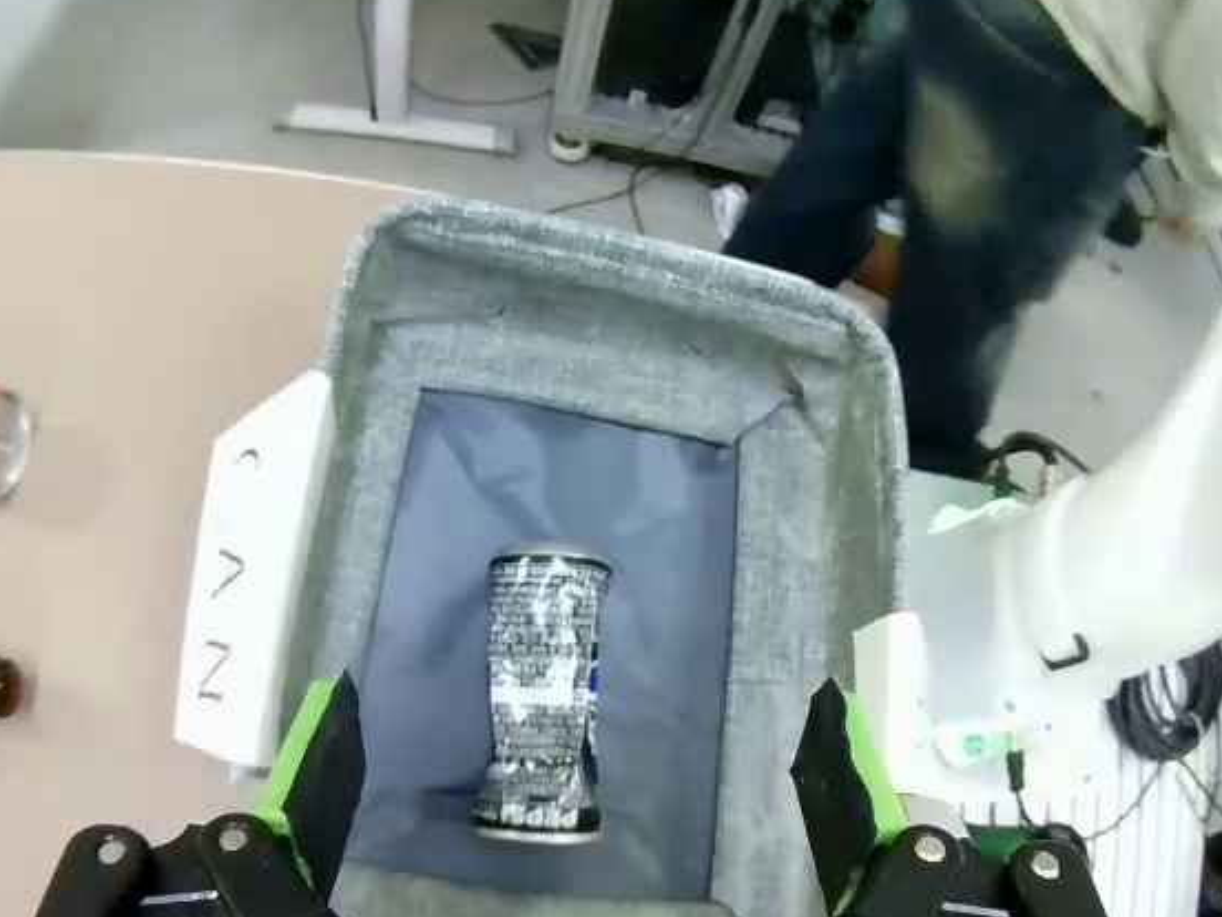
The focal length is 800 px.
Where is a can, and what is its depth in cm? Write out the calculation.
Position in the image: (536, 798)
Edge pixels: (535, 842), (549, 544)
Size in pixels = √((549 - 535)² + (842 - 544)²) = 298 px
Actual size ≈ 11.1 cm
Distance from the camera = focal length × actual size / size in pixels = 800 × 11.1 / 298 = 29.8 cm
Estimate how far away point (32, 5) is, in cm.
144.6
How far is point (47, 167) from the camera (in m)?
0.391
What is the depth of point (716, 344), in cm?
34.9
